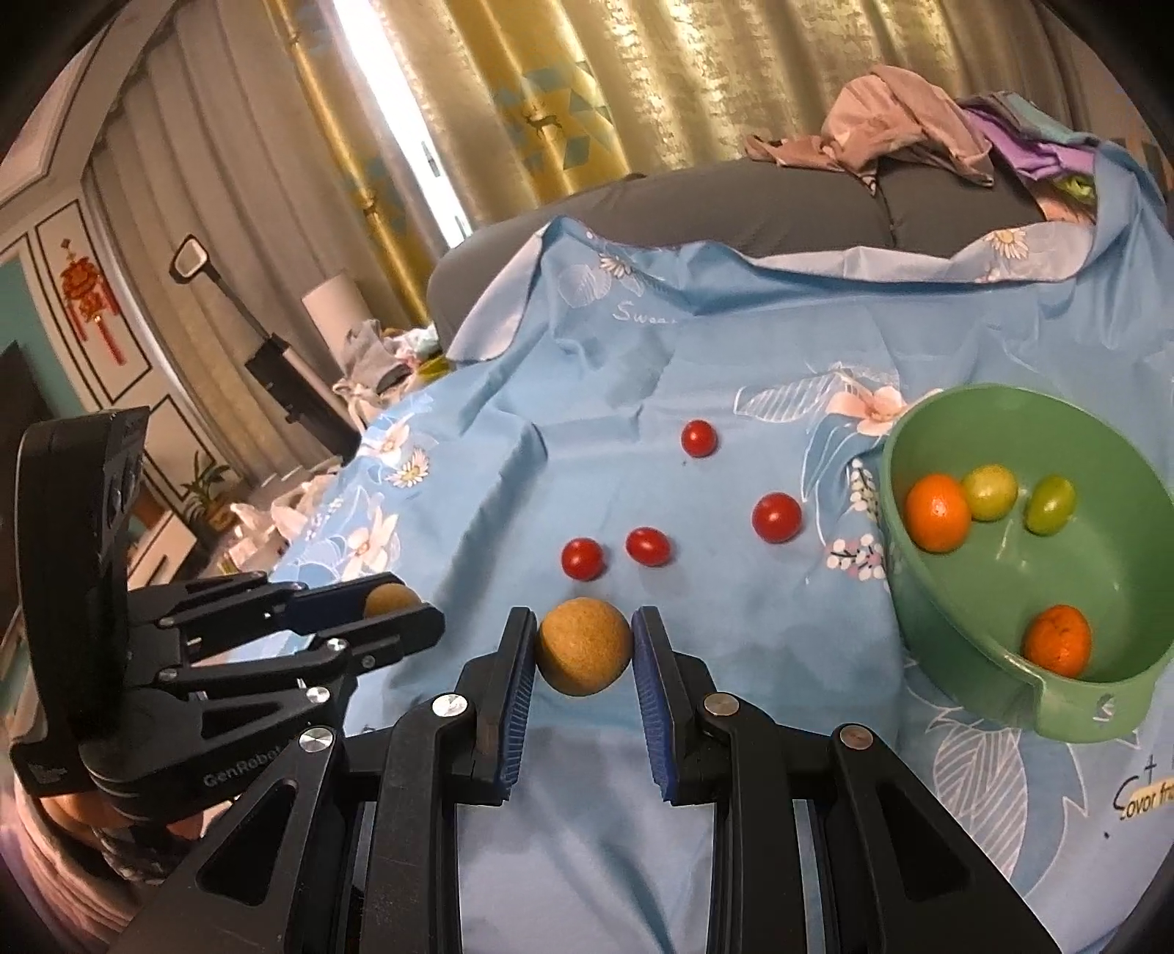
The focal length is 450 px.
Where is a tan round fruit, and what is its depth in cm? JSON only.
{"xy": [585, 637], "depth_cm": 10.6}
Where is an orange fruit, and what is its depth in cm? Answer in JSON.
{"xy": [935, 514], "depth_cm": 19.6}
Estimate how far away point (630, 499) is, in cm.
34.8
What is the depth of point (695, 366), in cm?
44.3
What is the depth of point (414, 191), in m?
0.879
